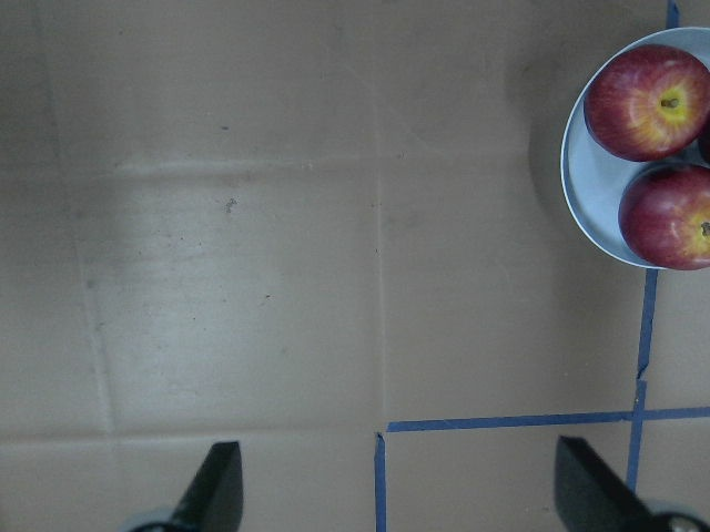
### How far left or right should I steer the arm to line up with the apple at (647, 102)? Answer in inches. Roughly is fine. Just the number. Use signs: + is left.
-7

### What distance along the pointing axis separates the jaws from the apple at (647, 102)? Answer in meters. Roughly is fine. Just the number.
0.19

